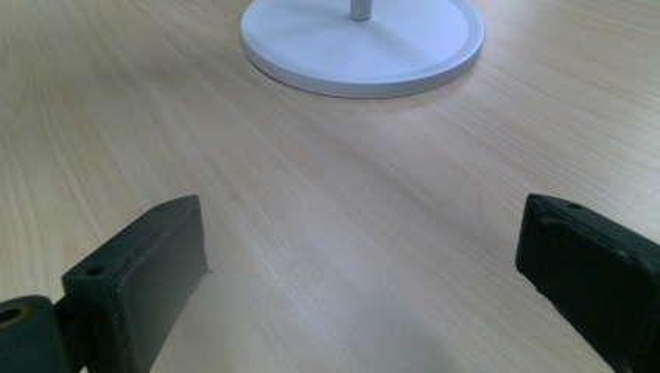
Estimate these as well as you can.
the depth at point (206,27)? The camera is 12.3 inches from point (206,27).
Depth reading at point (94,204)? Depth: 7.1 inches.
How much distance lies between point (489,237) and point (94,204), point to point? Around 8.1 inches, point to point.
